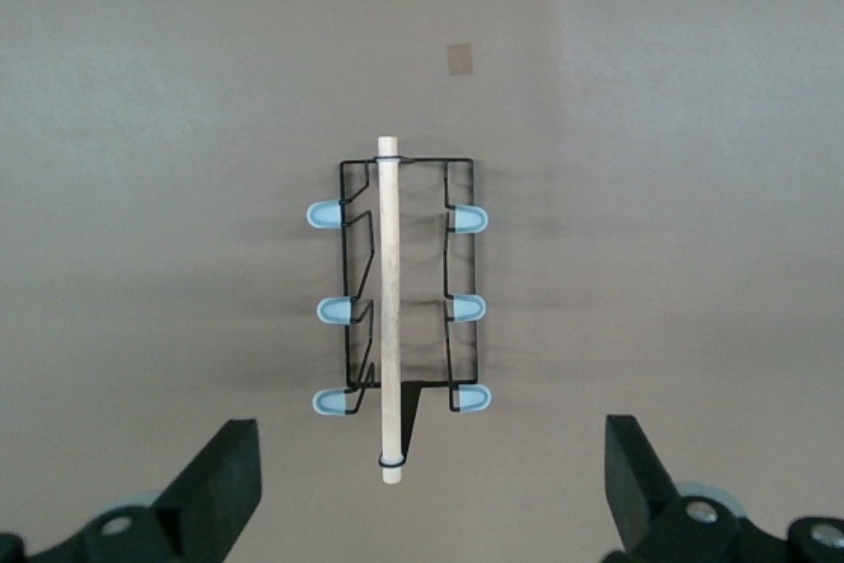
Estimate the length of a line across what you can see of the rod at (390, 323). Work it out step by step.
Actual span ~ 25.3 cm
Edges: (388, 136), (392, 483)
Span in pixels = sqrt((392 - 388)**2 + (483 - 136)**2) = 347 px
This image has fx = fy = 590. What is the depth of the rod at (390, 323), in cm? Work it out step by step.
Distance from the camera = focal length * actual span / span in pixels = 590 * 25.3 / 347 = 43.0 cm
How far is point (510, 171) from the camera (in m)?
0.59
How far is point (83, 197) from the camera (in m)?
0.58
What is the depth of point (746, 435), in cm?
60.9
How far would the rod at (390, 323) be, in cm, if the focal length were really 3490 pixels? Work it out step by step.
Distance from the camera = focal length * actual span / span in pixels = 3490 * 25.3 / 347 = 254.5 cm
